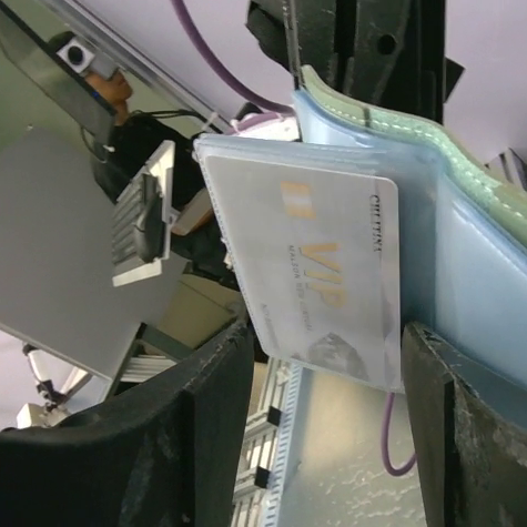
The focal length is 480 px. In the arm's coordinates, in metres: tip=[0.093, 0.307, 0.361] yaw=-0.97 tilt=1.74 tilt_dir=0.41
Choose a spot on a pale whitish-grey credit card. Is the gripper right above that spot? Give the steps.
Pale whitish-grey credit card: pixel (326, 272)
Going straight down, the gripper lands at: (327, 325)
Error right in the image ~ 0.015 m
Error up in the image ~ -0.001 m
Image right, in the arm's axes = (cos(yaw), sin(yaw)) = (cos(-0.97), sin(-0.97)) = (0.565, -0.825)
Image up, in the arm's axes = (-sin(yaw), cos(yaw)) = (0.825, 0.565)
Move = error right * image right + error up * image up = 0.015 * (0.565, -0.825) + (-0.001) * (0.825, 0.565) = (0.008, -0.013) m
Goal = tip + move = (0.093, 0.307) + (0.008, -0.013) = (0.101, 0.294) m
Distance to move = sqrt(0.008**2 + (-0.013)**2) = 0.015 m
Lined up (within 0.02 m)? 0.015 < 0.02, so yes
